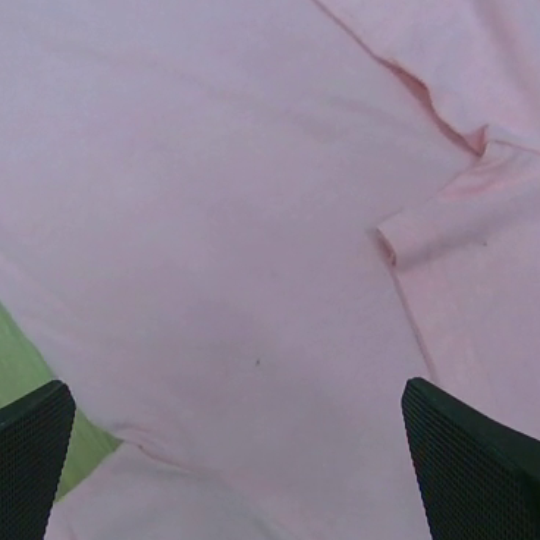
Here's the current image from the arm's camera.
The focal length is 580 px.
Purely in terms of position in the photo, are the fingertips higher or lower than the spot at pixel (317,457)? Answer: Higher
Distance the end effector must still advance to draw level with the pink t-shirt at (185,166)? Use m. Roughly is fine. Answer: 0.17 metres
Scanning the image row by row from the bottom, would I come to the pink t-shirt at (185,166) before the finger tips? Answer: No
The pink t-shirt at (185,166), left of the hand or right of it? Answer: Left
